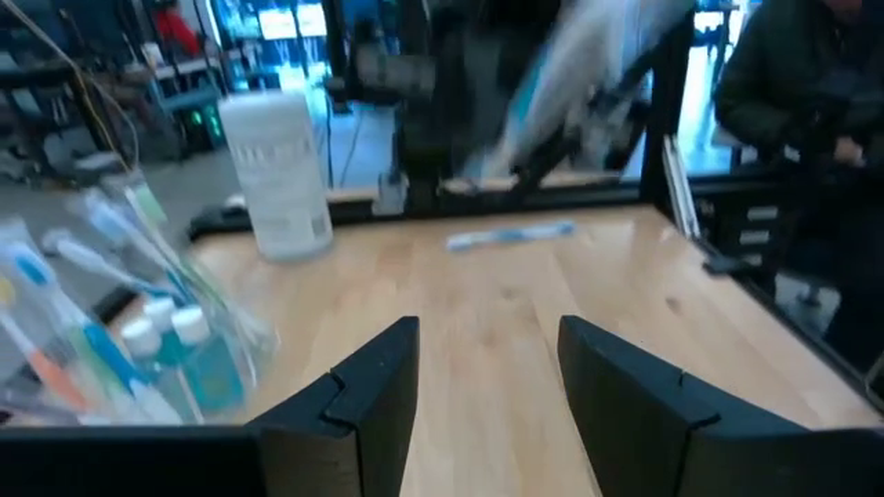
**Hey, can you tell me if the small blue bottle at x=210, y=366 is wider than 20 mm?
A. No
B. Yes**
B. Yes

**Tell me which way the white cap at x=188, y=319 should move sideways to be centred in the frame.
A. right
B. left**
A. right

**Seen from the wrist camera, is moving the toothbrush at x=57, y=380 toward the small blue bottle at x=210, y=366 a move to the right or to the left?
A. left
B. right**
B. right

